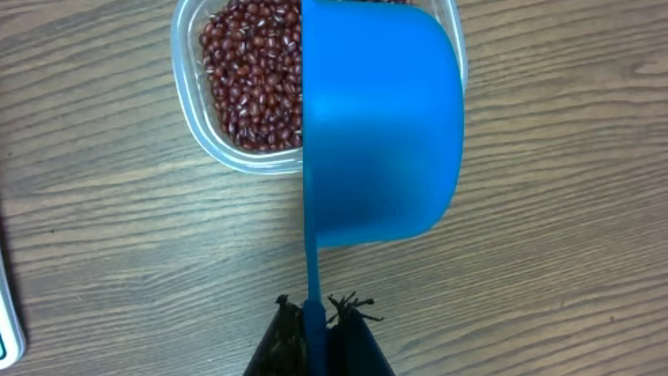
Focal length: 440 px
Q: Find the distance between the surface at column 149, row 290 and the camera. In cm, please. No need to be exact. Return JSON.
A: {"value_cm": 30}
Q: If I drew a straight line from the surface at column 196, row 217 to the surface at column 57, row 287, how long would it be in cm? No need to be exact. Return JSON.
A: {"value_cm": 10}
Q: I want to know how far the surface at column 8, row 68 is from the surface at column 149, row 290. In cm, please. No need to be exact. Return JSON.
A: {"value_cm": 18}
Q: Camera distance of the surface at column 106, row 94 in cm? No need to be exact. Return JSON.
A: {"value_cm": 29}
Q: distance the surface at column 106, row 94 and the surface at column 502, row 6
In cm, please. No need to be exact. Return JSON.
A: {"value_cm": 29}
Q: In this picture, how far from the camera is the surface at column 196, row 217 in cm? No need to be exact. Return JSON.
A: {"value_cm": 30}
